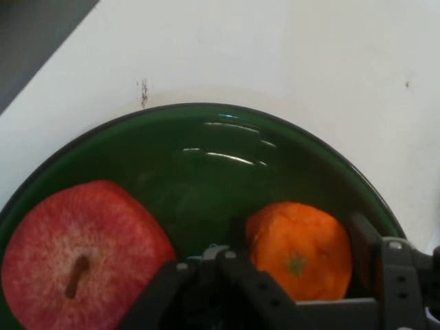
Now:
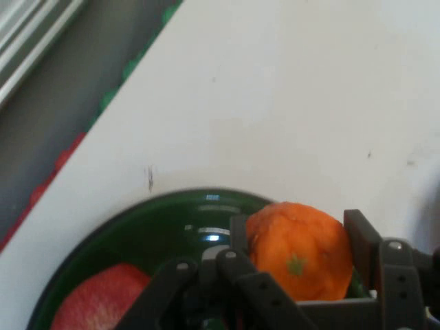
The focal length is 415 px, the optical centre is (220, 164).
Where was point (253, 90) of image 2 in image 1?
out of view
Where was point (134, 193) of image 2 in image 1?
[123, 108]
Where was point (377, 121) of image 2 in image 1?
[420, 46]
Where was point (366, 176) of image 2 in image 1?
[401, 109]
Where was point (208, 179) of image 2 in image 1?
[214, 98]
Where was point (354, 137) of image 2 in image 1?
[391, 63]
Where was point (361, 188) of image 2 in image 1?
[395, 122]
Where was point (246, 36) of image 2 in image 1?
out of view
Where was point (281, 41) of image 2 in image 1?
out of view
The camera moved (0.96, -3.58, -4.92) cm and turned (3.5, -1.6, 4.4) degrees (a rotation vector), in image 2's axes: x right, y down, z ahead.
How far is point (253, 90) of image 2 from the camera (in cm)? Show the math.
Same point in image 1: out of view, so can't triangulate
Depth: about 32.6 cm
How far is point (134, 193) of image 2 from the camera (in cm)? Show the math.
Same point in image 1: (123, 108)
Lens distortion: small
Corrected for the turn = (123, 108) rotated by (-3.5, 1.6, -4.4) degrees = (133, 141)
Shift in y = 141 - 193 = -52 px
Pixels from centre = 141 - 164 = -23 px
Depth = (focal length * move down - pixels from centre * move ahead) / shift = (415 * (-3.58) - (-23) * (-4.92)) / (-52) = (-1485.7 - 113.16) / (-52) = -1598.86 / (-52) = 30.7 cm
